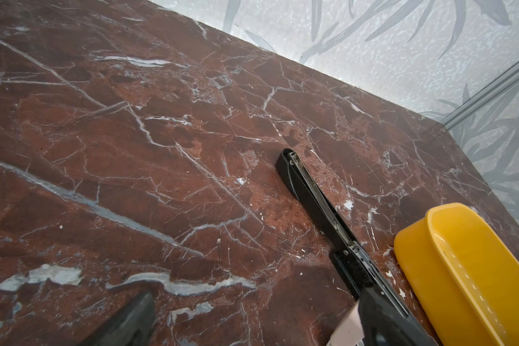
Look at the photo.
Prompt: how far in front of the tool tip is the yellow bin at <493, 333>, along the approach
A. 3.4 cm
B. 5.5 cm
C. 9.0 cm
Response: B

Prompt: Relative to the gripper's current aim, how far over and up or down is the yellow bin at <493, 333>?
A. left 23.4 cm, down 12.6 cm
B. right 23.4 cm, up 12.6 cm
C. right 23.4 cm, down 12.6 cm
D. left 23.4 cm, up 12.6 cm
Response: C

